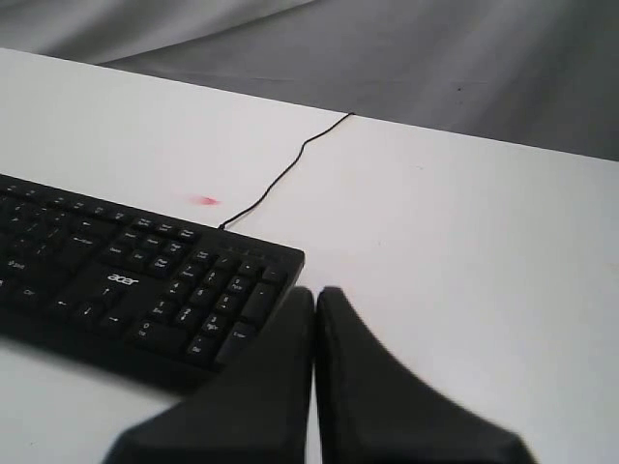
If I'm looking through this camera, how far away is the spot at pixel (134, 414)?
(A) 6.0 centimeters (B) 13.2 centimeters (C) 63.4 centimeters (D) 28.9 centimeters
(D) 28.9 centimeters

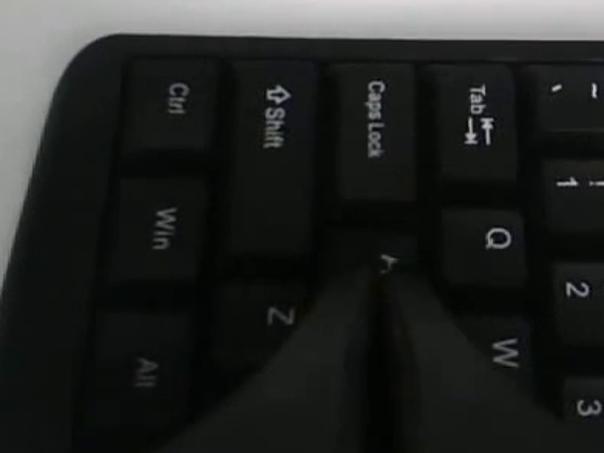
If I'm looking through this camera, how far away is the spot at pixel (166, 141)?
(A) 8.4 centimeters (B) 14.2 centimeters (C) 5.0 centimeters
(B) 14.2 centimeters

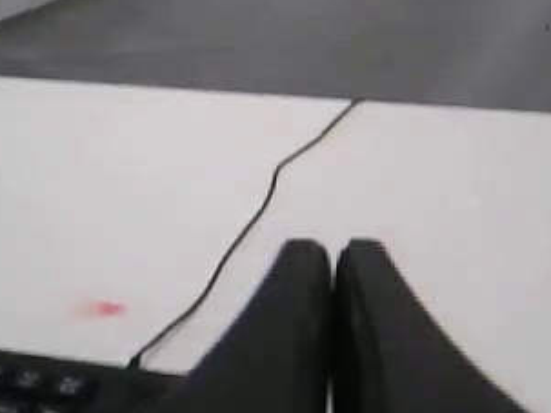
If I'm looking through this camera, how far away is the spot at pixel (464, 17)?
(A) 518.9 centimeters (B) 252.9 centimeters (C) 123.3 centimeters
(C) 123.3 centimeters

